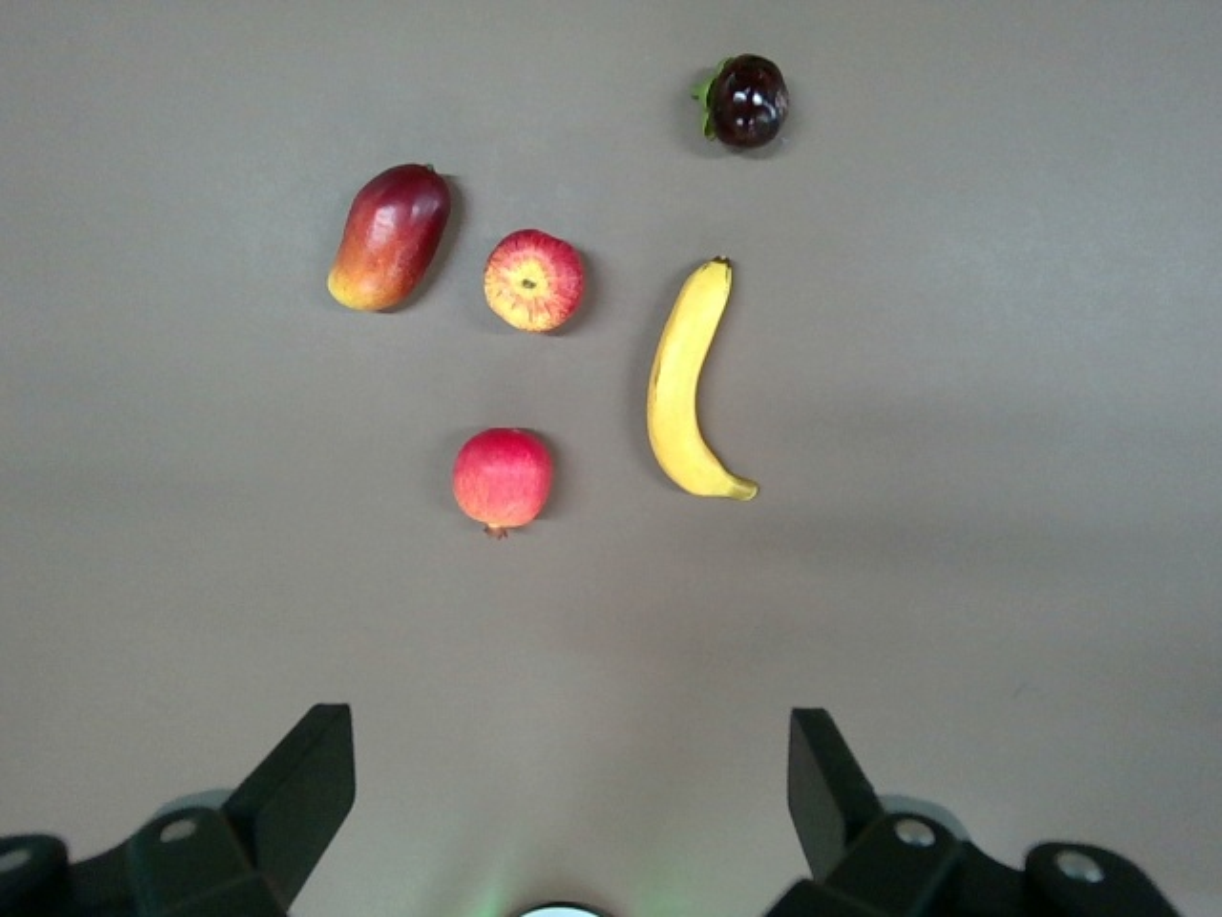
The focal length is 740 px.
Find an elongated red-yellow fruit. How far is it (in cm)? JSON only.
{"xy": [401, 211], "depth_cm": 53.3}
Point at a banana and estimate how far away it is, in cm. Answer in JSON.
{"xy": [684, 457], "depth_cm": 58.0}
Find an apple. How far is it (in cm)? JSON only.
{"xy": [531, 276], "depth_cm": 53.0}
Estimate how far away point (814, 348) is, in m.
0.592
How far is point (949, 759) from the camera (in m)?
0.660
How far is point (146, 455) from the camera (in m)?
0.638
